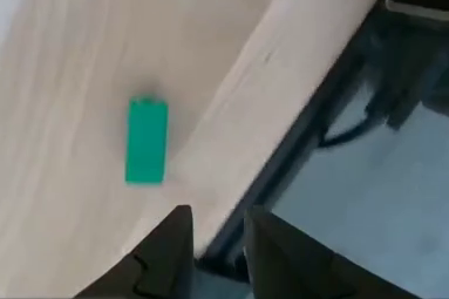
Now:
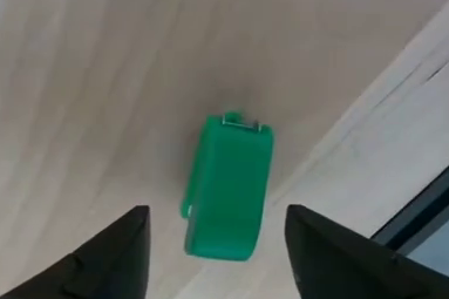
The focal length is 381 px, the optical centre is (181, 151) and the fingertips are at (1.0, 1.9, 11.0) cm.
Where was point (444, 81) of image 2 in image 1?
[275, 63]
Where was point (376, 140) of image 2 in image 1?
[244, 103]
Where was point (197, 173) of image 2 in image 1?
[130, 133]
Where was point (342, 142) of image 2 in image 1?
[223, 105]
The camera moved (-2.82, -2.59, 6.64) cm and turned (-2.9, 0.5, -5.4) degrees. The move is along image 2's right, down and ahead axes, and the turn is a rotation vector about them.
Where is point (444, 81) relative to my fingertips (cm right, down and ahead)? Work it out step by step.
In image 1: (275, 63)
Lens distortion: small
Without the rotation = (275, 63) rotated by (2.9, -0.5, 5.4) degrees = (281, 52)
Parallax in x = 281 − 444 = -163 px
Pixels from centre = 281 − 181 = 100 px
Depth = (focal length × move right − pixels from centre × move ahead) ÷ parallax = (381 × (-2.82) − 100 × 6.64) ÷ (-163) = (-1074.42 − 664) ÷ (-163) = -1738.42 ÷ (-163) = 10.7 cm
Right of the camera = (x − centre x) × depth ÷ focal length = (444 − 181) × 10.7 ÷ 381 = 7.4 cm
Down from the camera = (y − centre y) × depth ÷ focal length = (81 − 151) × 10.7 ÷ 381 = -2.0 cm
From the fingertips = (right, down, depth) − fingertips = (7.4, -2.0, 10.7) − (1.0, 1.9, 11.0) = (6.4, -3.9, -0.3) cm
Is that point where the fingertips would close? no
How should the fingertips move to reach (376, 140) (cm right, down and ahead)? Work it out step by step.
In image 1: (244, 103)
Lens distortion: small
Without the rotation = (244, 103) rotated by (2.9, -0.5, 5.4) degrees = (246, 89)
Parallax in x = 246 − 376 = -130 px
Pixels from centre = 246 − 181 = 65 px
Depth = (focal length × move right − pixels from centre × move ahead) ÷ parallax = (381 × (-2.82) − 65 × 6.64) ÷ (-130) = (-1074.42 − 431.6) ÷ (-130) = -1506.02 ÷ (-130) = 11.6 cm
Right of the camera = (x − centre x) × depth ÷ focal length = (376 − 181) × 11.6 ÷ 381 = 5.9 cm
Down from the camera = (y − centre y) × depth ÷ focal length = (140 − 151) × 11.6 ÷ 381 = -0.3 cm
From the fingertips = (right, down, depth) − fingertips = (5.9, -0.3, 11.6) − (1.0, 1.9, 11.0) = (4.9, -2.2, 0.6) cm
Is that point where the fingertips would close? no
